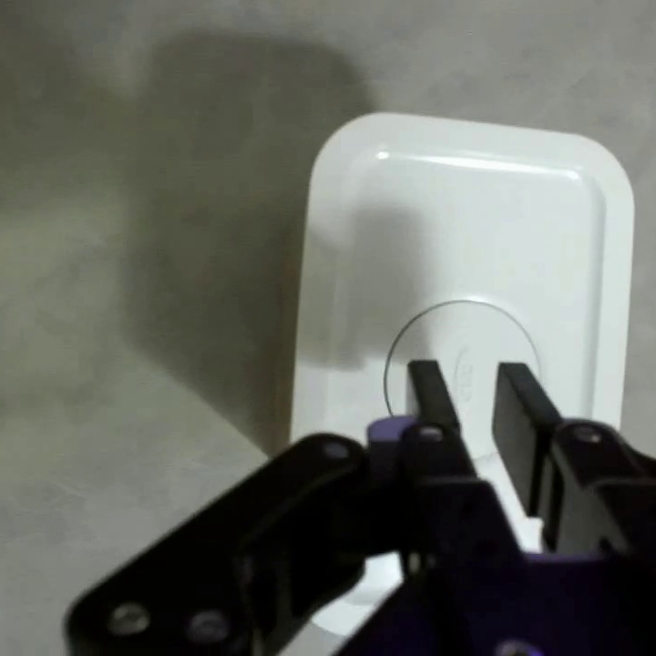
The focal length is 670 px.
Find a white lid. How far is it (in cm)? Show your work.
Pixel: (473, 222)
Edge pixels: (298, 317), (625, 345)
Size in the image = √((625 - 298)² + (345 - 317)²) = 328 px
Actual size ≈ 10.5 cm
Depth = focal length · actual size / size in the image = 670 · 10.5 / 328 = 21.4 cm
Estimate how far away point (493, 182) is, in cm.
20.5
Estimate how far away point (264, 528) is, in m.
0.098
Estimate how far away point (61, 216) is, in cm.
33.6
